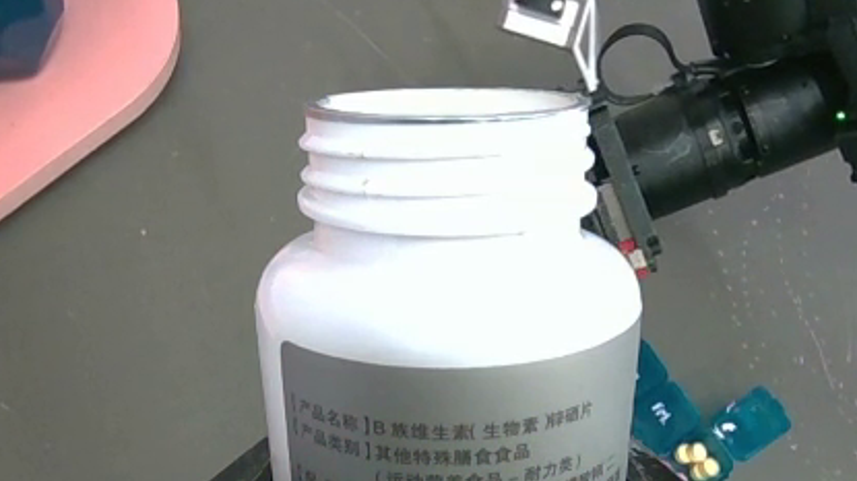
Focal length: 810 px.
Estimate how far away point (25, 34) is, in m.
0.389
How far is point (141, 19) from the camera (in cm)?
44.6
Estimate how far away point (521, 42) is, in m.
0.537
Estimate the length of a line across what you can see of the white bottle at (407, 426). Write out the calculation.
True span ≈ 4.5 cm
Edges: (269, 426), (628, 426)
Apparent span = 628 - 269 = 359 px
